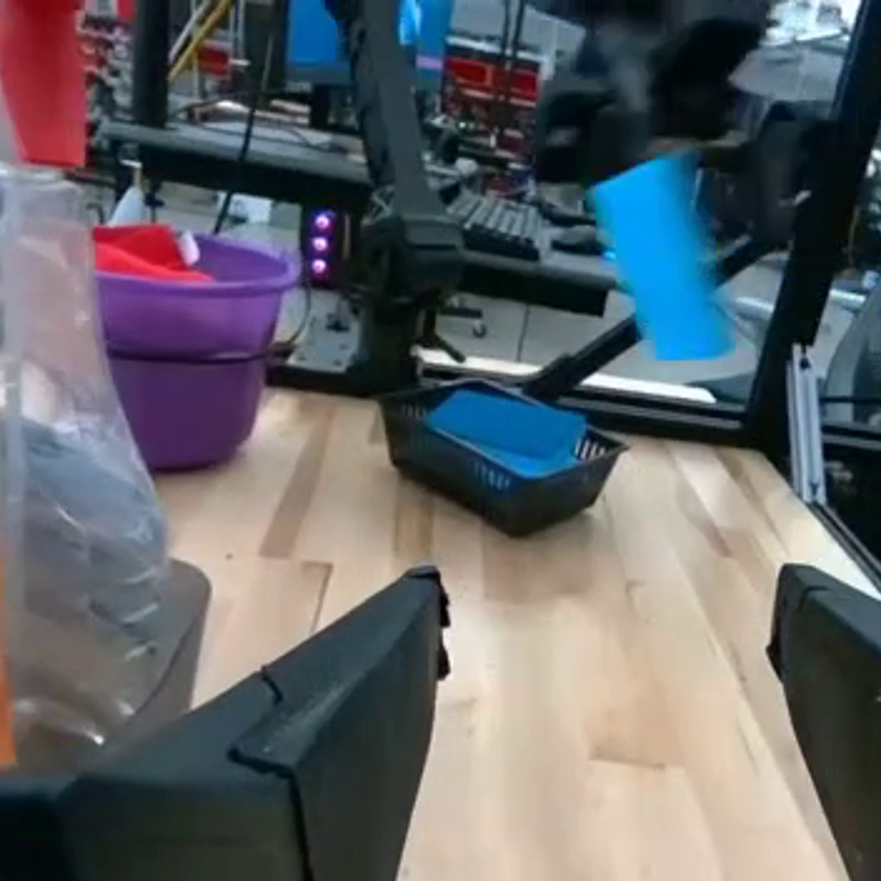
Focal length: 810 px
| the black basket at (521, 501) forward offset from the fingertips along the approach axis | 38.0 cm |
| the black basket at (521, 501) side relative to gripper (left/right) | left |
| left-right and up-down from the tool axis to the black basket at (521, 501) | left 2.5 cm; down 14.6 cm |
